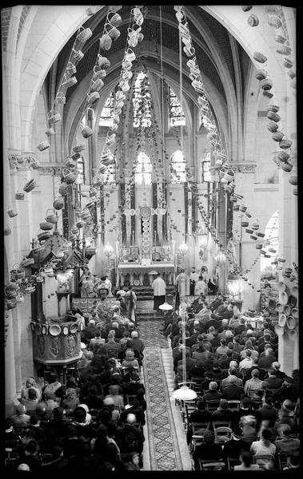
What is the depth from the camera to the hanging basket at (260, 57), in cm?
1041.4
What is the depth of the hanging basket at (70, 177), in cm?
1085.9
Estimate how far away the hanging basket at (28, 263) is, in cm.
1268.8
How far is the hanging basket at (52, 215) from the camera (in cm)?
1171.1
